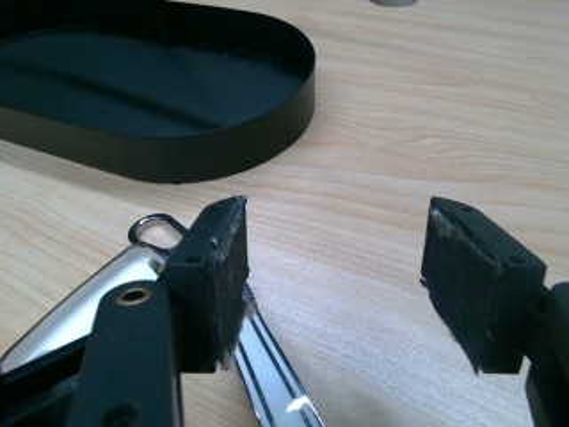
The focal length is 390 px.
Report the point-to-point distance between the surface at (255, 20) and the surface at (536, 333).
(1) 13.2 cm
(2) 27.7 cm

(2) 27.7 cm

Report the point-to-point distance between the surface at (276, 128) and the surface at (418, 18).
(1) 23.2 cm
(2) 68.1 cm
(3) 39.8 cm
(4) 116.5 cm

(1) 23.2 cm

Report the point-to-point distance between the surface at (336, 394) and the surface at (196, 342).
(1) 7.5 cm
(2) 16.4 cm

(1) 7.5 cm

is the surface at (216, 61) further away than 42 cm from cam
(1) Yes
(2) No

(2) No

